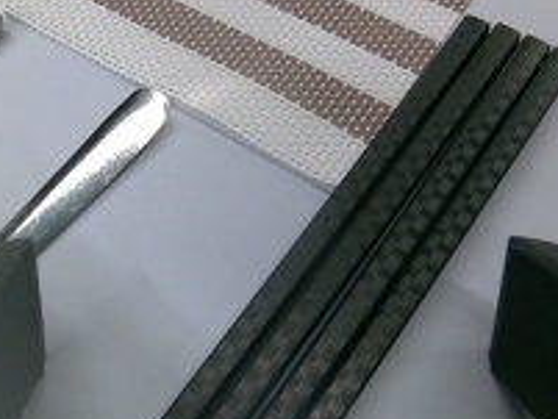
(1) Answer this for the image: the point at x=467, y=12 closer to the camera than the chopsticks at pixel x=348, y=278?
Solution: No
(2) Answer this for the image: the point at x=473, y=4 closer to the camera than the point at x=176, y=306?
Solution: No
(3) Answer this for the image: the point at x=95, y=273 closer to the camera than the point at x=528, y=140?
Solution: Yes
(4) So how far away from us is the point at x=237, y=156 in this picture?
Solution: 12.2 centimeters
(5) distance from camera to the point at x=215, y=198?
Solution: 11.6 centimeters
